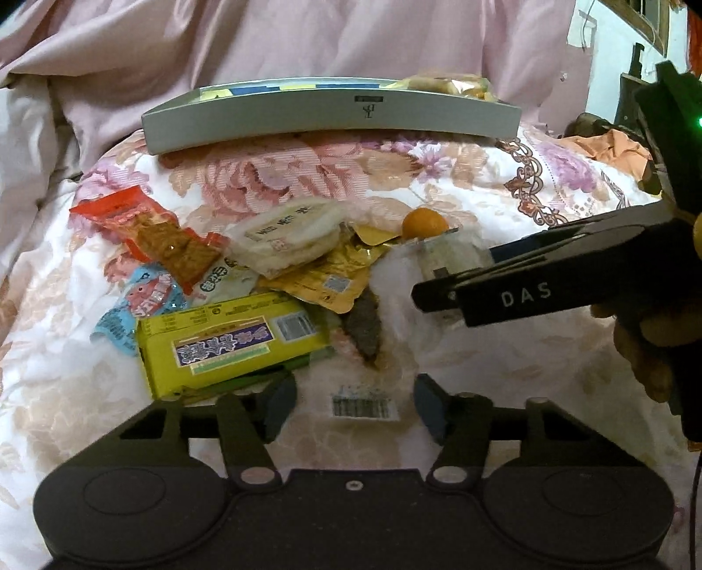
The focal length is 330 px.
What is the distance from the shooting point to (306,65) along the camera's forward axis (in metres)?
0.45

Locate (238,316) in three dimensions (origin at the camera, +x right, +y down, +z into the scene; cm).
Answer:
(-6.2, 0.8, 16.8)

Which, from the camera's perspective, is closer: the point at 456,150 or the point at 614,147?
the point at 456,150

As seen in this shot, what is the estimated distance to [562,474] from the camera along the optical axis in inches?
2.03

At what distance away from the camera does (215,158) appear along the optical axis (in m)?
0.24

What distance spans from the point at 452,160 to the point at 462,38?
0.46 metres

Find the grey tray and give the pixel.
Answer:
(328,118)

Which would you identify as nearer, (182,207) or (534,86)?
(182,207)

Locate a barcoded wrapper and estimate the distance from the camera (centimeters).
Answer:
[364,405], 15.2 centimeters

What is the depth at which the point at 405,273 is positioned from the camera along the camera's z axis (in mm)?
225

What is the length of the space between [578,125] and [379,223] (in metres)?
0.89

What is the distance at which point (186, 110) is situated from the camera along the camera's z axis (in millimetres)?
191

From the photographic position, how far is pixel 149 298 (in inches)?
7.12

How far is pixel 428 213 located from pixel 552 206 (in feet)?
0.59

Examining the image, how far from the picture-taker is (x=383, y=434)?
14.4 cm

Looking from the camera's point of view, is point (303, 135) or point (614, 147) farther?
point (614, 147)

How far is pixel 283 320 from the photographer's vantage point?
0.574ft

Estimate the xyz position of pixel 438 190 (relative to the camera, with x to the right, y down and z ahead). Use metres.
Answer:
(0.081, -0.108, 0.299)

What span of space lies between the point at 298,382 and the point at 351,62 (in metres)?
0.54
